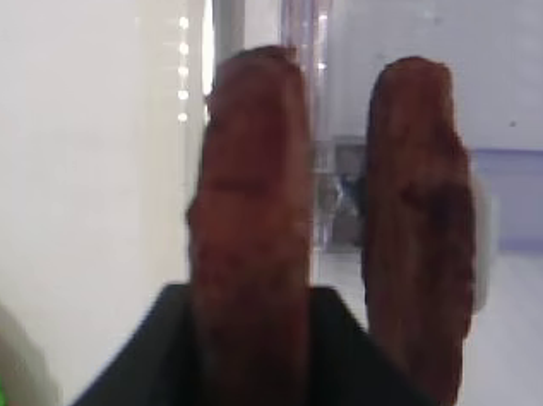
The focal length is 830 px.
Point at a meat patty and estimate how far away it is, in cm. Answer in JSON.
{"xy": [254, 194], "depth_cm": 9.4}
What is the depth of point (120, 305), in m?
0.28
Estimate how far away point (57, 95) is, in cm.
26.6
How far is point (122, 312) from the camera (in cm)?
27.8
